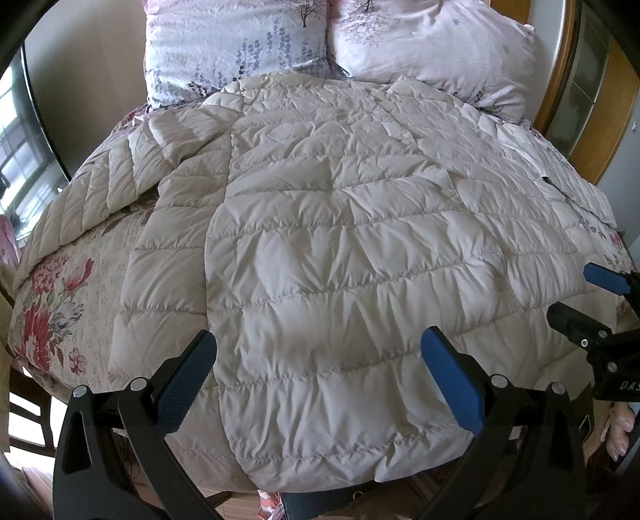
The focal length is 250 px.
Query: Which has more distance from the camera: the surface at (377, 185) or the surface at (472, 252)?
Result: the surface at (377, 185)
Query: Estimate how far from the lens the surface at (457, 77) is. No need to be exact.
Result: about 335mm
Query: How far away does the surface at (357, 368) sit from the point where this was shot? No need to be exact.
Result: about 111mm
